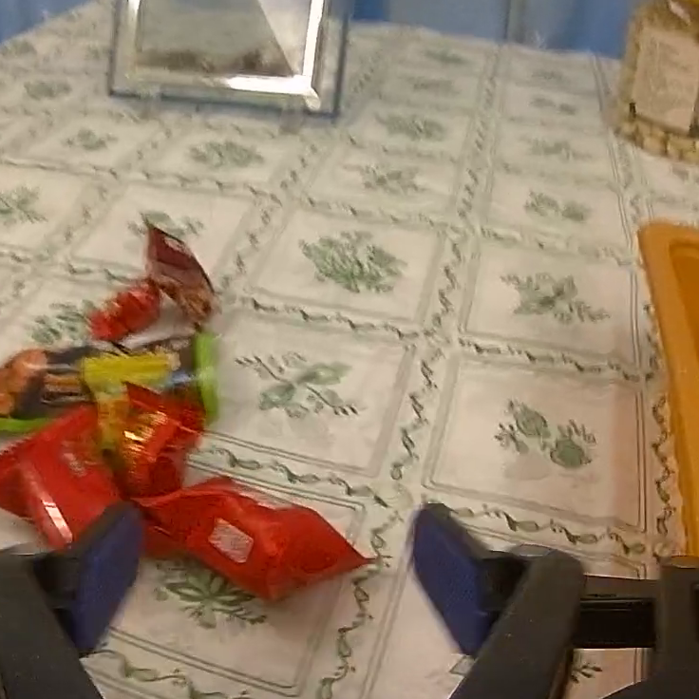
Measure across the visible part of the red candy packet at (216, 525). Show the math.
Real size ≈ 6.0 cm
Edges: (148, 498), (339, 574)
Size in pixels = √((339 - 148)² + (574 - 498)²) = 206 px
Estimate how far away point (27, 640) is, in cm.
7.0
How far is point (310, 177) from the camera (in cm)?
40.2
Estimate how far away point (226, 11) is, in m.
0.45
